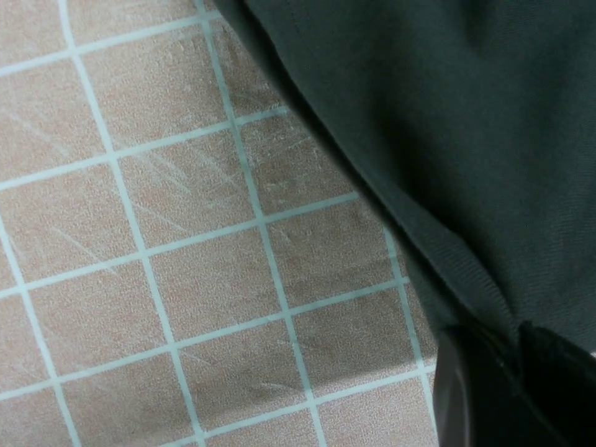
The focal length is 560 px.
[request] Next, the distance between the point at [320, 66] and the point at [587, 58]. Use cm. Answer in a sentence.
[reply] The point at [320, 66] and the point at [587, 58] are 10.2 centimeters apart.
[request] Depth of the point at [270, 279] from the viewer in cm? Answer in a sentence.
[reply] The photo places the point at [270, 279] at a depth of 22.9 centimeters.
[request] From where this photo was taken, how far away is the point at [287, 364] in cm? Answer in a sentence.
[reply] From where the picture was taken, the point at [287, 364] is about 23.4 centimeters away.
[request] How far back from the lens is the point at [320, 66] in cm? Answer in a sentence.
[reply] From the lens, the point at [320, 66] is about 21.5 centimeters away.
[request] Give me the depth of the point at [324, 32]. Use cm. Answer in a sentence.
[reply] The depth of the point at [324, 32] is 21.4 centimeters.
[request] What's the distance between the point at [407, 52] and the point at [287, 364] in cm? Answer in a sentence.
[reply] The straight-line distance between the point at [407, 52] and the point at [287, 364] is 13.3 centimeters.
